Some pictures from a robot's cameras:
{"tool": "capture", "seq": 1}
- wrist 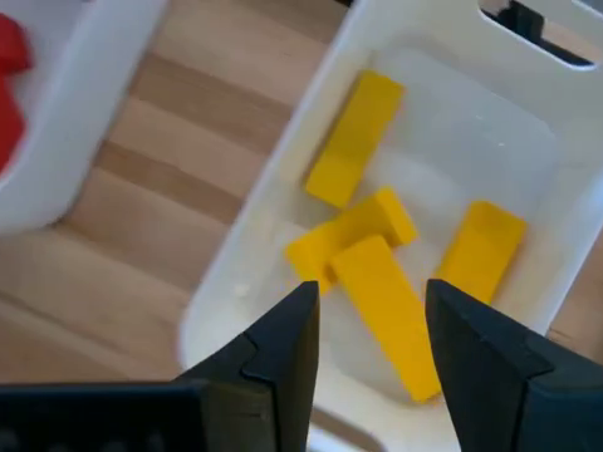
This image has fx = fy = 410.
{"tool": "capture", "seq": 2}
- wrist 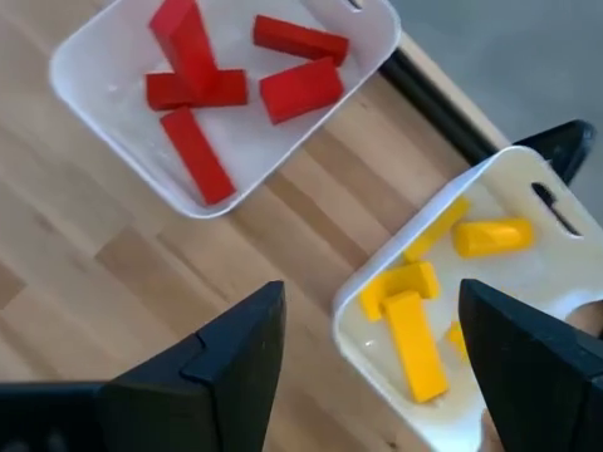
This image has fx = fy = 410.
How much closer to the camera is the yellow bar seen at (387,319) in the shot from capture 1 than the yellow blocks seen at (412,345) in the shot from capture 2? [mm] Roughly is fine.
126 mm.
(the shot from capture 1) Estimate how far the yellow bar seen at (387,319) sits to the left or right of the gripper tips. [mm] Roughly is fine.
Right 15 mm.
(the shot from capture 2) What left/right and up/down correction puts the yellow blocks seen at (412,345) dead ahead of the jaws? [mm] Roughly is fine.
Right 51 mm, down 156 mm.
